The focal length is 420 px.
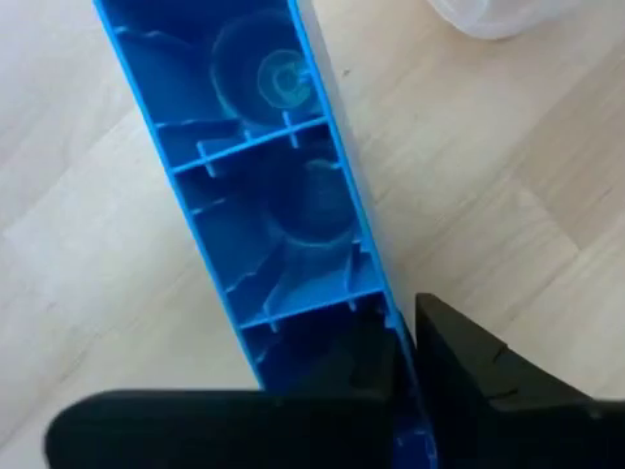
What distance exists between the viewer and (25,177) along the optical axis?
0.140 meters

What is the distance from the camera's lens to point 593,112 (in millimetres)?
141

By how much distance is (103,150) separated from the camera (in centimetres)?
13.9

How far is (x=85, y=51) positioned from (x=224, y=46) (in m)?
0.044

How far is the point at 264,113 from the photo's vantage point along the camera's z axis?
0.434ft

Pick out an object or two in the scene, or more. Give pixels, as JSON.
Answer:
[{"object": "long blue brick", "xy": [261, 196]}]

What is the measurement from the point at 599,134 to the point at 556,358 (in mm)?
85

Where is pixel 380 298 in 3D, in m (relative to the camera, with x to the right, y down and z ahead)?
(0.015, 0.014, 0.091)

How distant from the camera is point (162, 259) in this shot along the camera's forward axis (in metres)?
0.144

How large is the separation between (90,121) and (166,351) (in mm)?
77

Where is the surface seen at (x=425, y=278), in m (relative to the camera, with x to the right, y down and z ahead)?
(0.040, 0.016, 0.146)

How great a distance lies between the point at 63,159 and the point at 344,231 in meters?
0.091

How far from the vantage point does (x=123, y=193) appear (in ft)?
0.462

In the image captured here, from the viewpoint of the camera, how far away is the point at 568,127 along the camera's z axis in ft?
0.465

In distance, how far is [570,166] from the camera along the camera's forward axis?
143mm
